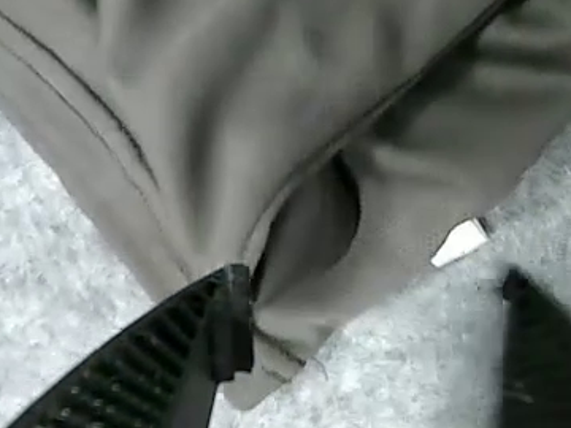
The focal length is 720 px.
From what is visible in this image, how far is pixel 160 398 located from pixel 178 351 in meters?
0.014

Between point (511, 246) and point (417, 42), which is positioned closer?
point (417, 42)

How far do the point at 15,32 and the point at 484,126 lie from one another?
105mm

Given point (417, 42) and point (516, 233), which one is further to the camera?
point (516, 233)

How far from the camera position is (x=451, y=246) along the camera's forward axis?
180 millimetres

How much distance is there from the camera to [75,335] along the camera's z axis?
215mm

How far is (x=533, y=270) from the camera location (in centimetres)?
18.0

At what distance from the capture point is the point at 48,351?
0.719 feet

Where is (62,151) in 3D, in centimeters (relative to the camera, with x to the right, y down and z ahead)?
(-5.4, -1.5, 17.4)

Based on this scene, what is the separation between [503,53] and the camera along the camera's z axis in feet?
0.468

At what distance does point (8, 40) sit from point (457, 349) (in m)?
0.134

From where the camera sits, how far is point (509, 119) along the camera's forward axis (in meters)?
0.144

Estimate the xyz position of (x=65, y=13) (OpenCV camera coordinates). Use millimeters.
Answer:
(-49, -45, 158)

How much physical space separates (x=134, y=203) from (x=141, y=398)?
0.082 meters

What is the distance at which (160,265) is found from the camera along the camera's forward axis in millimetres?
177

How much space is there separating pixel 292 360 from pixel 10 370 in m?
0.097

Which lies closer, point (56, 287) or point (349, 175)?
point (349, 175)

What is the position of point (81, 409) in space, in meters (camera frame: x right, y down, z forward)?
(-0.026, 0.025, 0.095)

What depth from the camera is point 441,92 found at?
5.75 inches

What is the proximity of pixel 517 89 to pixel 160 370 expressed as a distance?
0.089 m

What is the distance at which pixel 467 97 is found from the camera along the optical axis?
0.476 feet
